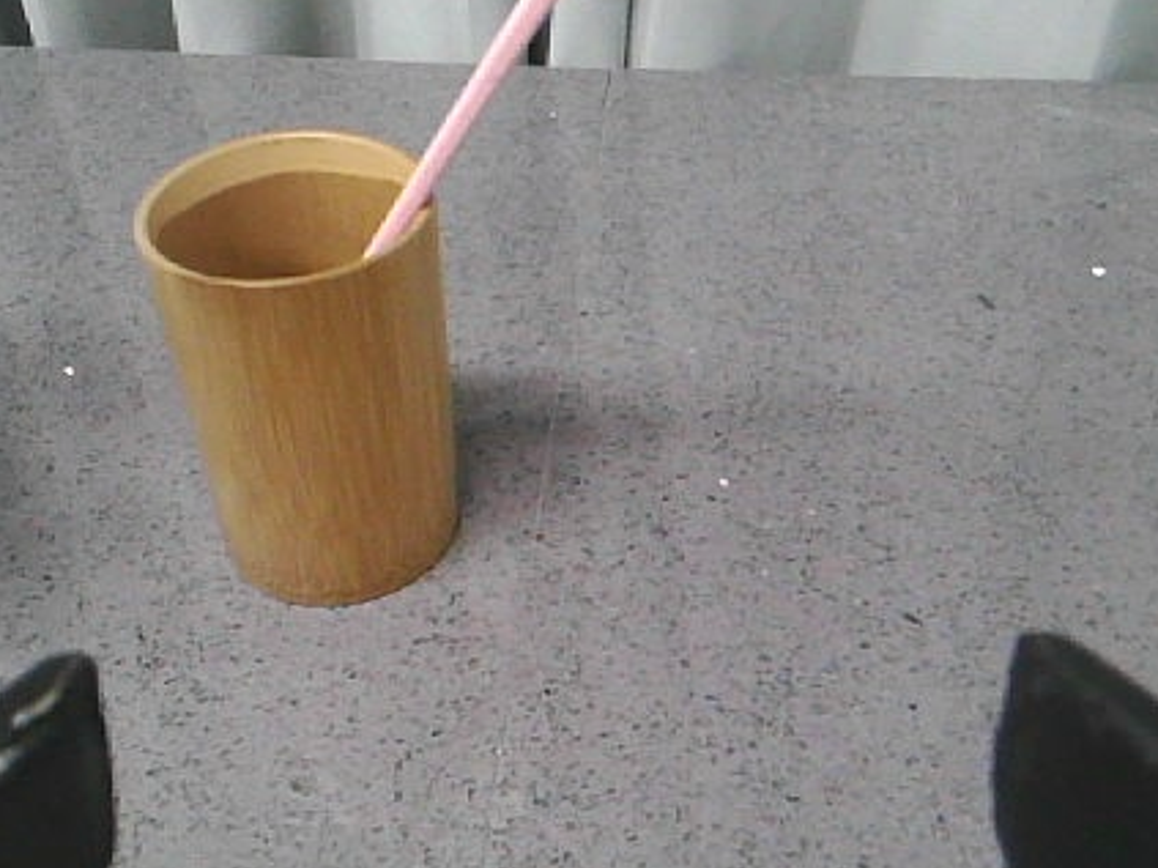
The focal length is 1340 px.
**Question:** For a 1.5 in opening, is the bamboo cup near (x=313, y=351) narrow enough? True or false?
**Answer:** False.

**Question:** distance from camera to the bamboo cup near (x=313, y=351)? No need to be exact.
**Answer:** 36 cm.

